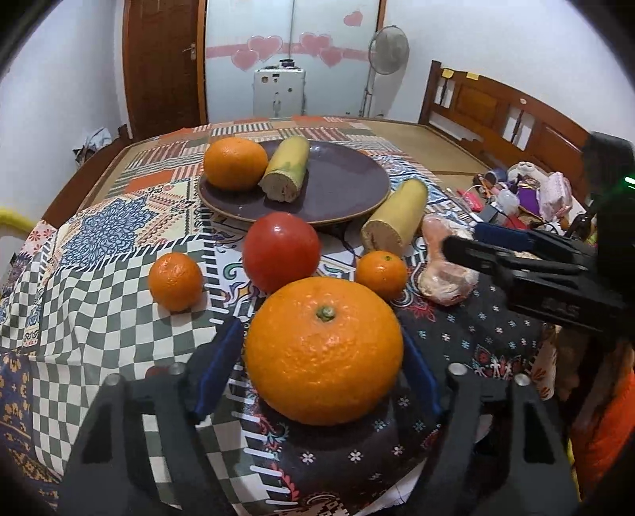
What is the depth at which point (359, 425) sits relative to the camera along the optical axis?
0.099m

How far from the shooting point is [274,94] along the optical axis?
1.423m

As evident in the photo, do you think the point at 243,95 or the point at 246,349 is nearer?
the point at 246,349

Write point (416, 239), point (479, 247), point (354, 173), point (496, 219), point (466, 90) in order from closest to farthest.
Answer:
point (479, 247) < point (416, 239) < point (354, 173) < point (496, 219) < point (466, 90)

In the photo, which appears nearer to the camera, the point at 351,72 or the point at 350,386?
the point at 350,386

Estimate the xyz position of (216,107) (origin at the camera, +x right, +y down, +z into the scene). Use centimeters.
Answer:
(-85.1, -124.2, 163.5)

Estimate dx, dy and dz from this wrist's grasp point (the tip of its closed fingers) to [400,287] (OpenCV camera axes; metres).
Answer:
(0.050, -0.015, 0.012)

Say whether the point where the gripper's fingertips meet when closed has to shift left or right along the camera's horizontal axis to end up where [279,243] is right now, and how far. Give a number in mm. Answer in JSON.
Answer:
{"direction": "left", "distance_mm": 20}

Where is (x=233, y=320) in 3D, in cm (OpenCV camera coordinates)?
(-3.8, 2.9, 10.2)

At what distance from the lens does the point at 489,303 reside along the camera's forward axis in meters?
0.162

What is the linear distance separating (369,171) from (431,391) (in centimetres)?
23.9

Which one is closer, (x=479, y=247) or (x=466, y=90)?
(x=479, y=247)

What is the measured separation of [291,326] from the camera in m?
0.083

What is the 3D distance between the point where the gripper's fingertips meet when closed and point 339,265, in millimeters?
57

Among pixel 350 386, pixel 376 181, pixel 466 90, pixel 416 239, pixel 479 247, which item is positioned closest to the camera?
pixel 350 386

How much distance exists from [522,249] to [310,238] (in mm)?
177

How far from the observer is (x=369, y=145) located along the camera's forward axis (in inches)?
36.56

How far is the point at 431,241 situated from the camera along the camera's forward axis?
19.3 cm

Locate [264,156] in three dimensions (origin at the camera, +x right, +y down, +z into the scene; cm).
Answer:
(-5.2, -9.6, 21.7)

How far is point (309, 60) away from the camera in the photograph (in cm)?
156.9

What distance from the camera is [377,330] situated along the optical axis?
83mm

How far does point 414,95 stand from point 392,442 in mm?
2033

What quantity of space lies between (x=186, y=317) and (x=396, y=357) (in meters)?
0.126

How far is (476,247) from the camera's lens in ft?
0.433

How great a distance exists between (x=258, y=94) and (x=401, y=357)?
182.1cm

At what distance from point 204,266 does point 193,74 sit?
265.7cm

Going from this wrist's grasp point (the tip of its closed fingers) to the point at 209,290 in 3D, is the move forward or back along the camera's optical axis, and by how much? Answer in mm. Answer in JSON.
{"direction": "forward", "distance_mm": 25}
